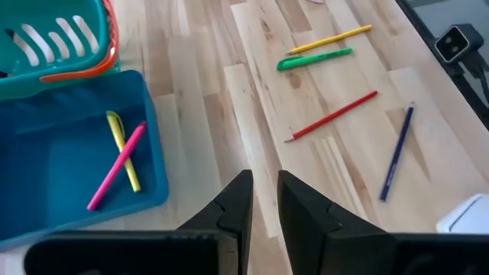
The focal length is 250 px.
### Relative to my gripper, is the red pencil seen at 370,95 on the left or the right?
right

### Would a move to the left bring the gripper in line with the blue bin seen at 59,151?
yes

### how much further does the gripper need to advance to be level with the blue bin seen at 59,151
239 millimetres

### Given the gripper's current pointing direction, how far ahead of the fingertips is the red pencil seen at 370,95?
303 millimetres

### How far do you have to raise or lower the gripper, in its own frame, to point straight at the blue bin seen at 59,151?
down by 86 millimetres

